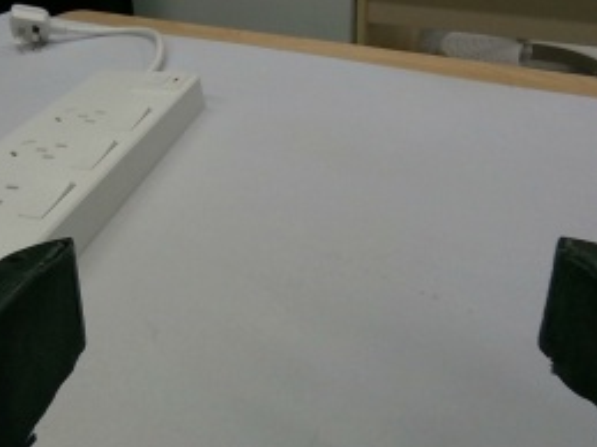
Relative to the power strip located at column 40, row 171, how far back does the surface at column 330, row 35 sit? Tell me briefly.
That's about 128.6 cm.
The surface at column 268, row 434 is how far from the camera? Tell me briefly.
About 16.7 cm.
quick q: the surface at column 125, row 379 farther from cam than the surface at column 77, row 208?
No.
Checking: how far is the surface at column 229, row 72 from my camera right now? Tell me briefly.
Maybe 42.5 cm.
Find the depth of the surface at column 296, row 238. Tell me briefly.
The camera is 24.9 cm from the surface at column 296, row 238.
